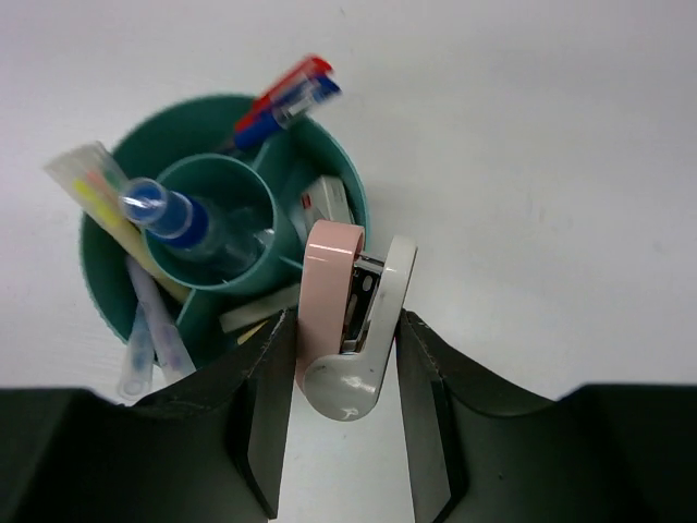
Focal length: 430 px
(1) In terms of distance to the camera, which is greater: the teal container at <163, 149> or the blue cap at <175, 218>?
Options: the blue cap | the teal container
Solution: the teal container
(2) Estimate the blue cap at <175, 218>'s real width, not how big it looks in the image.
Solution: 1.9 centimeters
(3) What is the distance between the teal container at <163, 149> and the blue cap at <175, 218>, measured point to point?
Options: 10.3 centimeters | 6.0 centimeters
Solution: 10.3 centimeters
